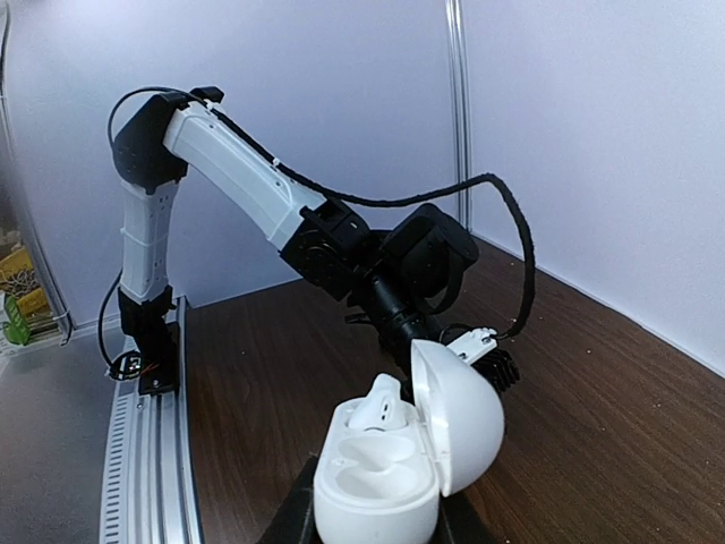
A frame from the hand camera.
Operator: From this vantage point, how far off is the surface at 614,44?
1. 18 in
2. 30 in
Robot: 1. 18 in
Operator: What's the length of the vector from the surface at 346,235 to the surface at 281,34?
1. 40 in
2. 22 in
3. 72 in
Robot: 2. 22 in
Operator: Please report the distance between the lens and the surface at 281,34.
1. 124 in
2. 57 in
3. 26 in
Robot: 3. 26 in
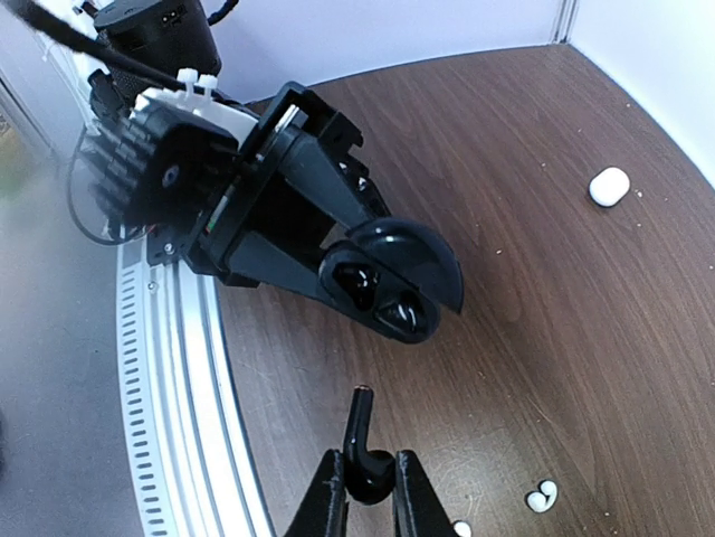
Operator: From this vantage point, how far off is the surface at 493,354?
1. 4 in
2. 24 in
3. 13 in
4. 7 in
Robot: 3. 13 in
Operator: What's the length of the vector from the surface at 78,346 to the surface at 368,121?
1. 18 in
2. 9 in
Robot: 1. 18 in
Operator: Please report the distance between the lens and the surface at 449,425.
1. 12 in
2. 7 in
Robot: 1. 12 in
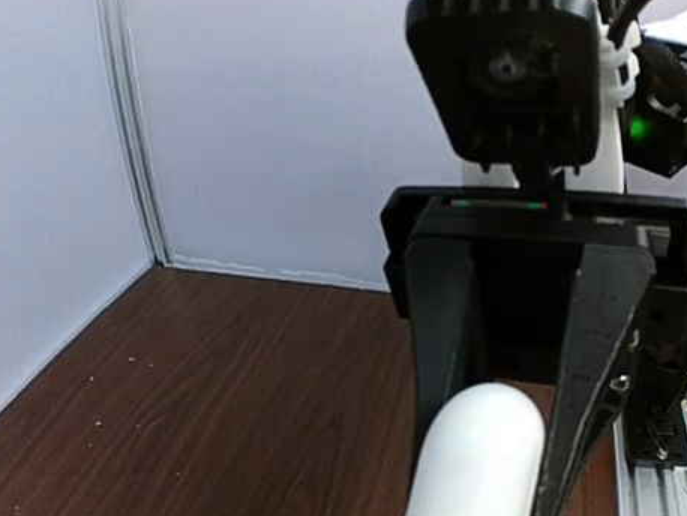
Operator: From this vantage point, how far off is the surface at 143,96?
1. 14 in
2. 64 in
3. 30 in
Robot: 3. 30 in
Operator: What's the length of the vector from the surface at 266,227 to the surface at 143,96?
1. 12 in
2. 7 in
Robot: 1. 12 in
Operator: Please report the distance between the lens and the surface at 612,500.
1. 2 in
2. 8 in
3. 14 in
4. 4 in
Robot: 3. 14 in
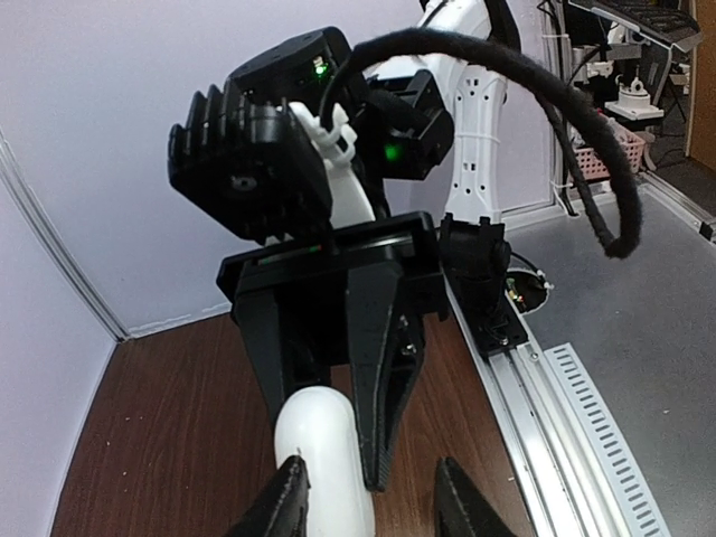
Operator: From this vantage point, how far off is the surface at 615,26?
1. 9 in
2. 19 in
Robot: 2. 19 in
Operator: What's the length of the vector from the surface at 329,142 to the surface at 208,349?
1. 36 in
2. 23 in
Robot: 2. 23 in
Operator: Please report the distance between the lens and the surface at 434,84.
1. 3 in
2. 10 in
3. 5 in
4. 20 in
Robot: 2. 10 in
